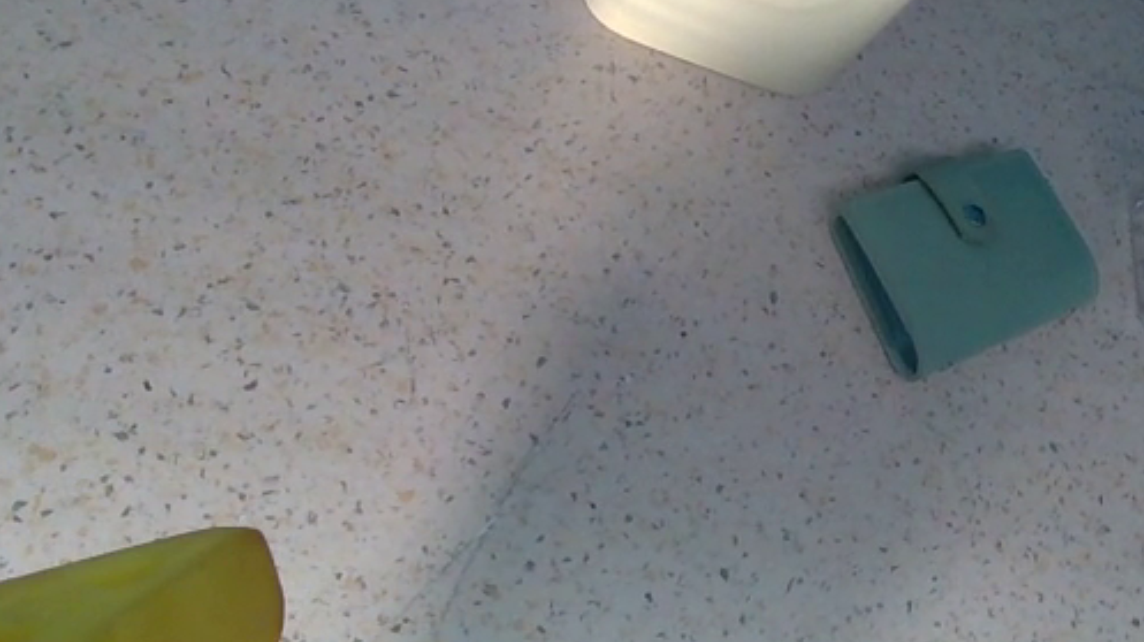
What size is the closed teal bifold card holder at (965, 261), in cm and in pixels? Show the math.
Actual span ~ 8.3 cm
Edges: (920, 160), (1005, 341)
Span in the image = sqrt((1005 - 920)**2 + (341 - 160)**2) = 200 px
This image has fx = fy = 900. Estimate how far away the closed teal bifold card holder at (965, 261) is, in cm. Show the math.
Depth = focal length * actual span / span in the image = 900 * 8.3 / 200 = 37.4 cm
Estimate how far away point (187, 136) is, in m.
0.298
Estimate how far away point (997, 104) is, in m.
0.430
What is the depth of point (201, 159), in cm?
29.7
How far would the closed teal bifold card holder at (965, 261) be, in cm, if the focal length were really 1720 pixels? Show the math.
Depth = focal length * actual span / span in the image = 1720 * 8.3 / 200 = 71.4 cm
